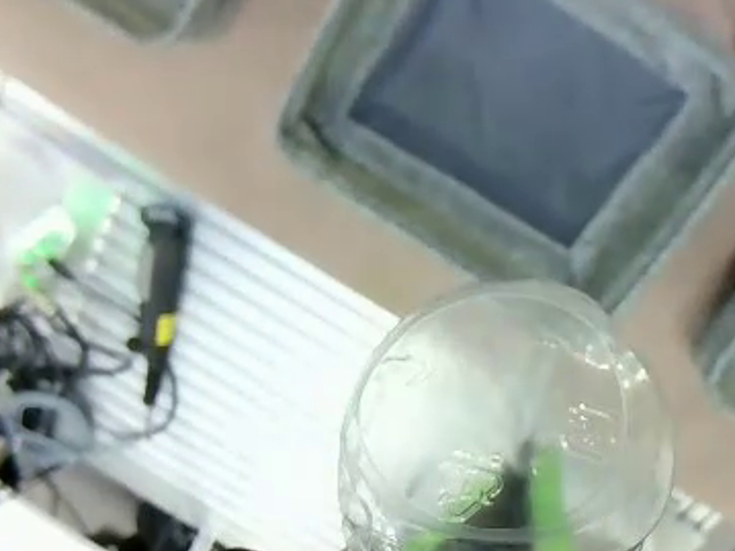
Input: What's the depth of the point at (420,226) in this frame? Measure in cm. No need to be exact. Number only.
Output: 55
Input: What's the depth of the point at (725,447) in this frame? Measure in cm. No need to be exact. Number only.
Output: 63
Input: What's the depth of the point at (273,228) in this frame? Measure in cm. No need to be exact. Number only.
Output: 64
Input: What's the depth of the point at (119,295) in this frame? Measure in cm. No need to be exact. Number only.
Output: 85
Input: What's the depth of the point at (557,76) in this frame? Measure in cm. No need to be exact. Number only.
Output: 53
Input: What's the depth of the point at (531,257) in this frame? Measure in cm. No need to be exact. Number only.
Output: 59
